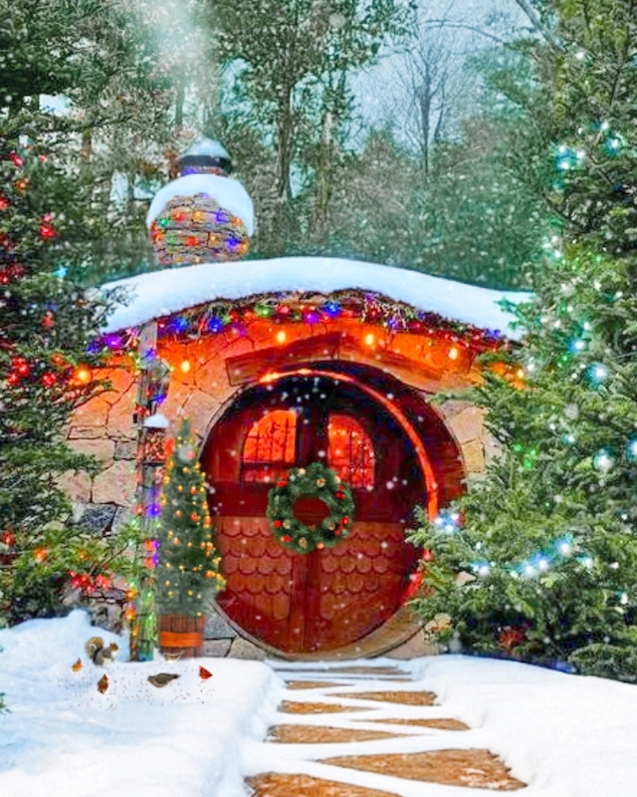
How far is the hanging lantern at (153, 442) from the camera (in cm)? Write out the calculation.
Opposite edges: (157, 412), (150, 466)
Real size ≈ 40.5 cm
Size in pixels = √((157 - 150)² + (466 - 412)²) = 54 px
Focal length ≈ 890 px
Depth = focal length × real size / size in pixels = 890 × 40.5 / 54 = 667.5 cm
